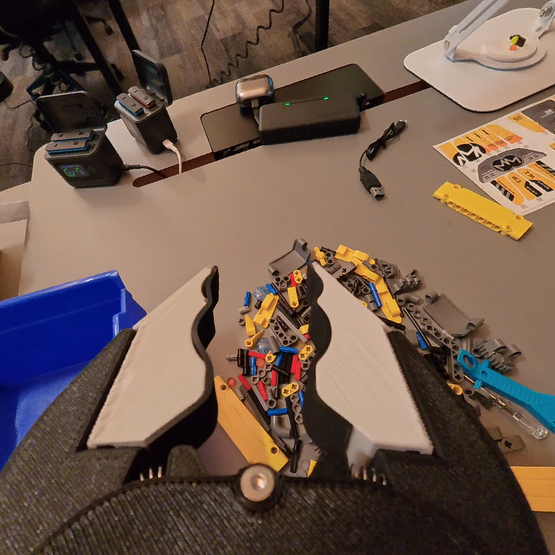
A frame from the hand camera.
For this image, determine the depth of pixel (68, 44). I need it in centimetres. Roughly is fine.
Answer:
248 centimeters, roughly.
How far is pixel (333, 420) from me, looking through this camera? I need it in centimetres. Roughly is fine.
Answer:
The depth is 7 centimeters.
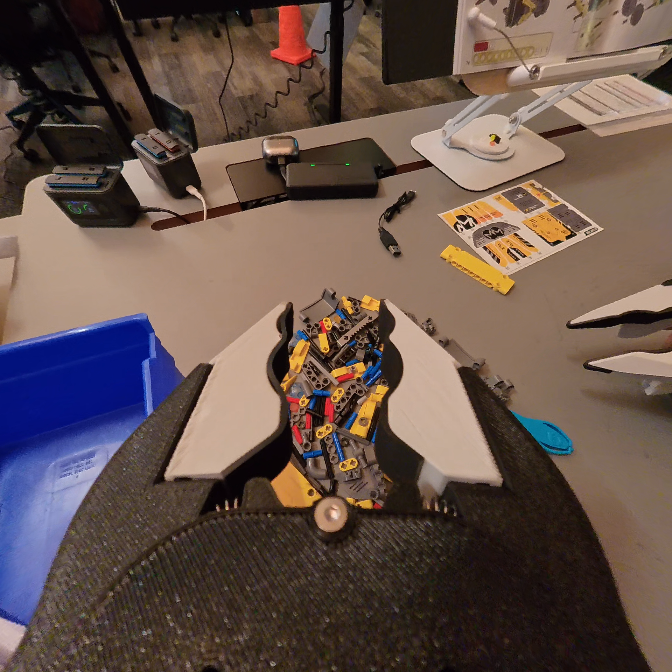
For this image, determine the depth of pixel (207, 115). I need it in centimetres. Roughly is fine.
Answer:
195 centimeters, roughly.
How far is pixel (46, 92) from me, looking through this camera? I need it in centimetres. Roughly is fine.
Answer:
The depth is 158 centimeters.
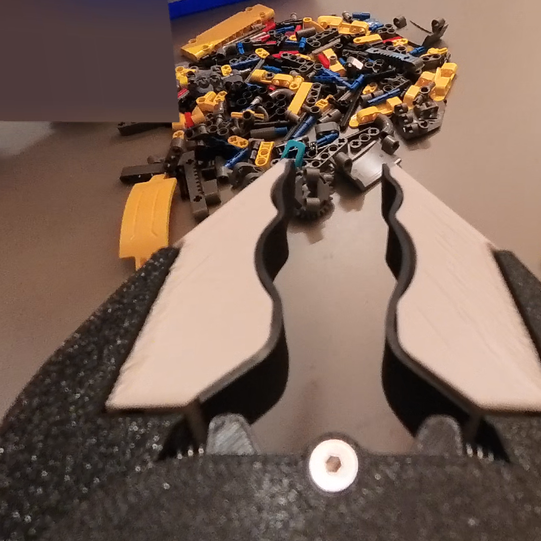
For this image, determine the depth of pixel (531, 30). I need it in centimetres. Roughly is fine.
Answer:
27 centimeters, roughly.
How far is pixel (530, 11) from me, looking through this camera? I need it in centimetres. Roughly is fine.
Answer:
The depth is 28 centimeters.
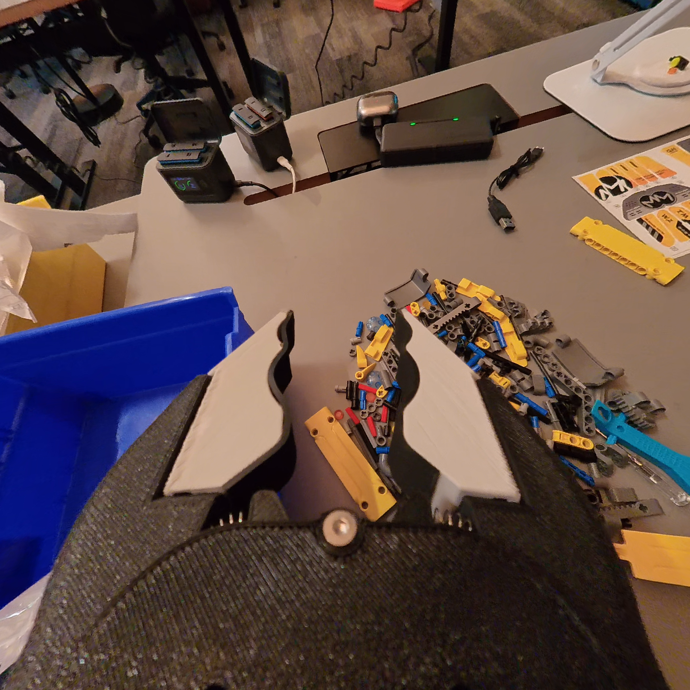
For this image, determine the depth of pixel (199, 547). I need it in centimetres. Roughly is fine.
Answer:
5 centimeters, roughly.
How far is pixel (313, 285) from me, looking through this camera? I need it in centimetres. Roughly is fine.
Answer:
The depth is 31 centimeters.
